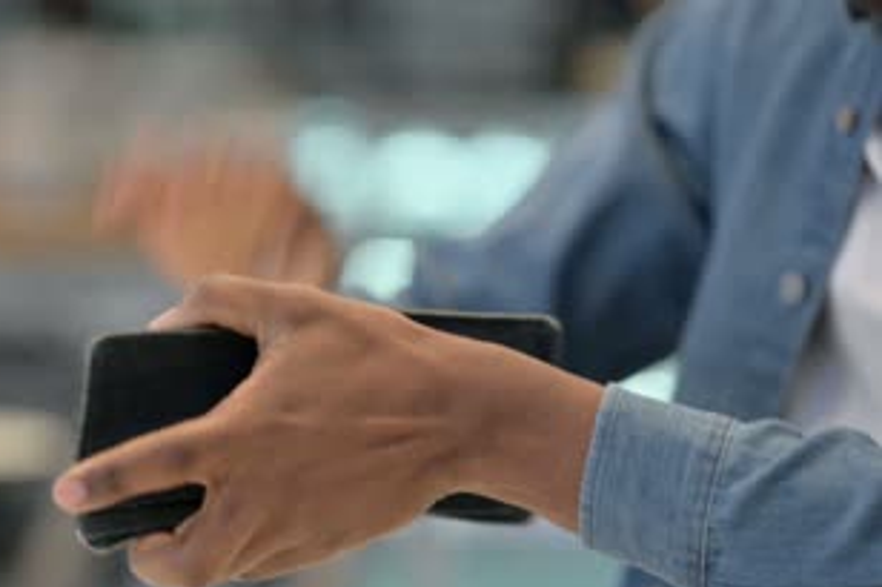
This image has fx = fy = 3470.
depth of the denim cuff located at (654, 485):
4 ft
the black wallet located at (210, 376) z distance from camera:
4 ft
